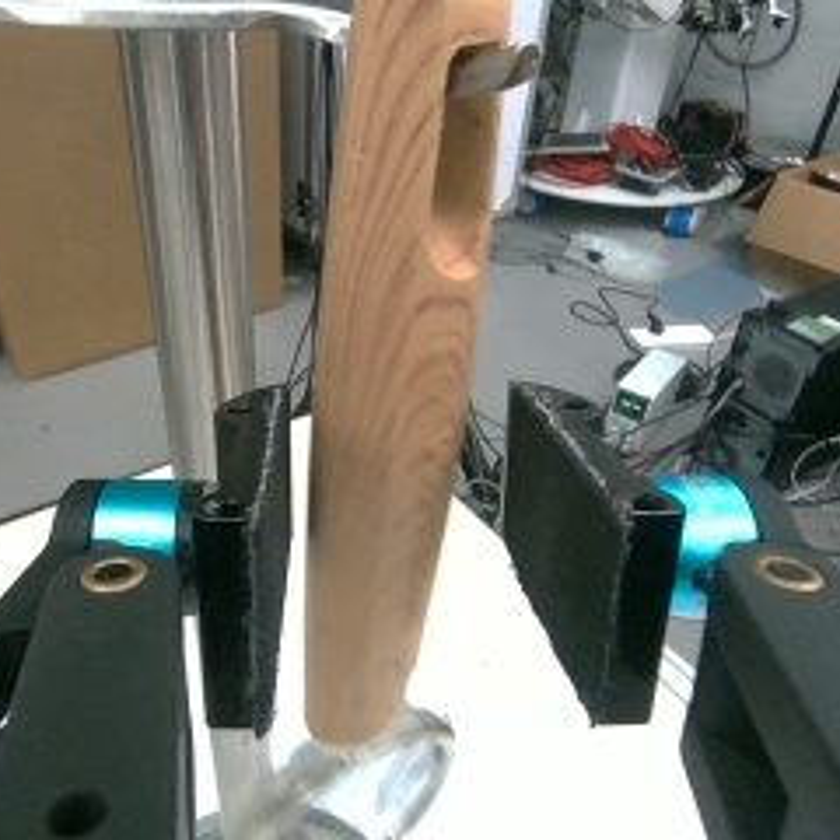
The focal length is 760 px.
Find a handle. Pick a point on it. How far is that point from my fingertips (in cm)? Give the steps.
Where the fingertips would meet: at (383, 463), depth ≈ 11.2 cm
Handle: at (418, 138), depth ≈ 7.8 cm
Forward = object depth - fingertip depth = 7.8 - 11.2 = -3.4 cm
Right of the fingertips ≈ 0.1 cm
Down from the fingertips ≈ -3.5 cm
Distance = √(forward² + right² + down²) = √((-3.4)² + 0.1² + (-3.5)²) = 4.9 cm
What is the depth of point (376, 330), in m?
0.087
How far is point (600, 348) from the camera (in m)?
2.077
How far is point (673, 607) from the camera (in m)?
0.077
